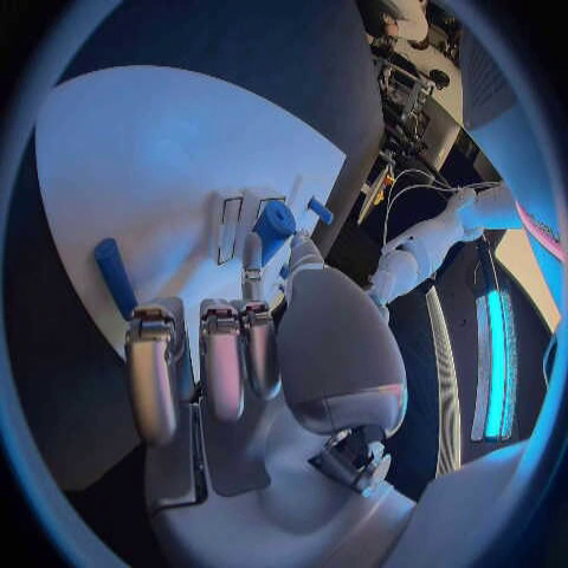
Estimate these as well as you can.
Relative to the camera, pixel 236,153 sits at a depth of 0.10 m.
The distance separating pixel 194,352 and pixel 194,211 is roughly 0.18 m.
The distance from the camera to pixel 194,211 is 0.10 m.
